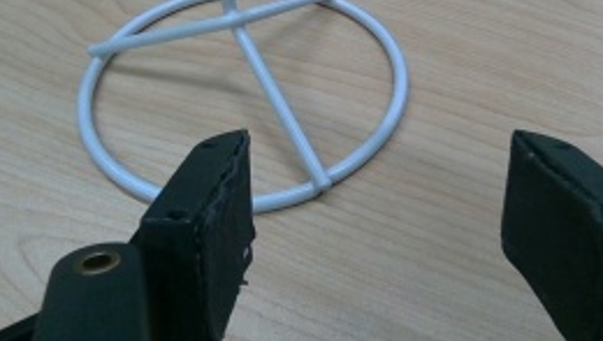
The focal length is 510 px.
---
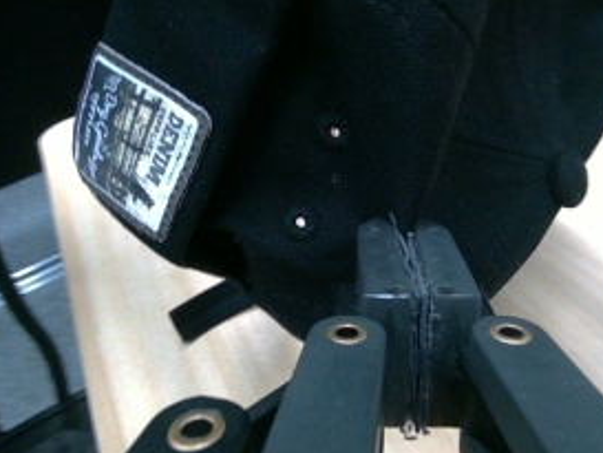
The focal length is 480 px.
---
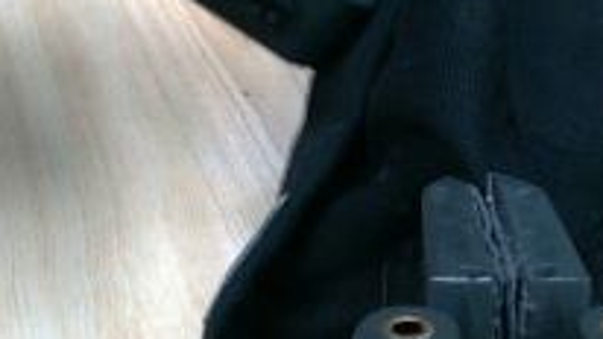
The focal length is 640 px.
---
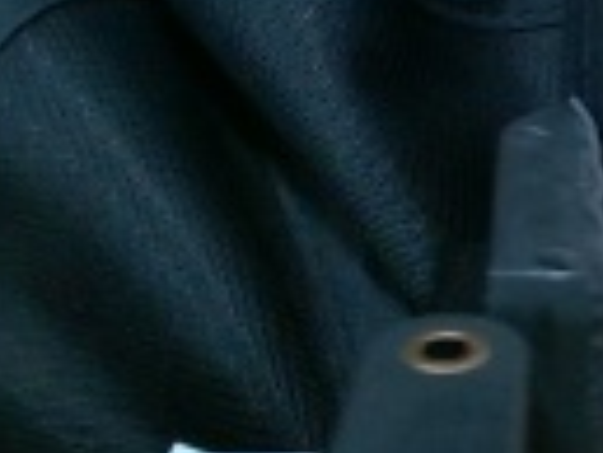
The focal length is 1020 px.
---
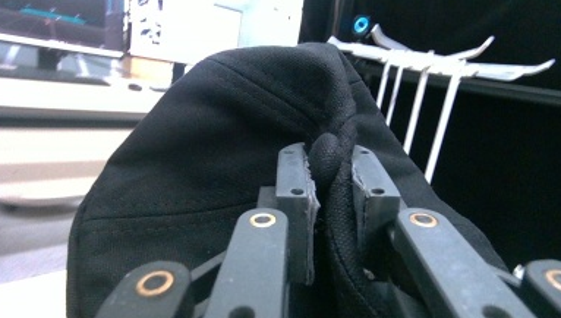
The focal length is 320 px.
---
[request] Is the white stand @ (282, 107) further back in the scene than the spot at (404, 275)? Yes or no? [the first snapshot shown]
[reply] Yes
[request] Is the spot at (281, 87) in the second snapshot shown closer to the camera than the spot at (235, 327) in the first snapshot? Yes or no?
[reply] Yes
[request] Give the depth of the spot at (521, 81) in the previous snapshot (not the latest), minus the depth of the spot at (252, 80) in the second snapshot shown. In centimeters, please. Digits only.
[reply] 2.7
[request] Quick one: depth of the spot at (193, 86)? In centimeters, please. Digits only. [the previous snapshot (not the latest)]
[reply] 12.8
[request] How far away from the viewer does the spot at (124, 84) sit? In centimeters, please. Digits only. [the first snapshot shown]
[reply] 21.6
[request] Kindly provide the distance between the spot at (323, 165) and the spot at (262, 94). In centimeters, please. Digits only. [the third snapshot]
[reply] 11.2
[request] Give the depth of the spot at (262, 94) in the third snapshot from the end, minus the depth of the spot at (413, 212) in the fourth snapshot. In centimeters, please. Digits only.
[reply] 11.7
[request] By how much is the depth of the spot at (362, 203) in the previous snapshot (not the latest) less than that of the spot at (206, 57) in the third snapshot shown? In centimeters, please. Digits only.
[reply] 12.9
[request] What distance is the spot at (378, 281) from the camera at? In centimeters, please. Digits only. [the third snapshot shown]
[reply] 12.2
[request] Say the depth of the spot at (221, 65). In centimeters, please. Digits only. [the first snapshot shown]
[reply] 22.1
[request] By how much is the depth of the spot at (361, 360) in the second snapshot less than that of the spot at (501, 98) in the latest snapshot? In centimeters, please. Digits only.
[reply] 111.6
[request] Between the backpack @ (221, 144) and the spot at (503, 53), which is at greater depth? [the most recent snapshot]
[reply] spot at (503, 53)
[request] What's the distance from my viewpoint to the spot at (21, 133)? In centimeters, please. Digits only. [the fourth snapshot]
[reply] 12.0
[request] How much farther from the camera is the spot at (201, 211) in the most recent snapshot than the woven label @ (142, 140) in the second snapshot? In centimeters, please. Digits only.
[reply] 2.4
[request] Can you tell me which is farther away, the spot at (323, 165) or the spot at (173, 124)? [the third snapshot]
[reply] spot at (173, 124)
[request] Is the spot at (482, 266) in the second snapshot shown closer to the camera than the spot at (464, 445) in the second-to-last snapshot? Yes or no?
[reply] No
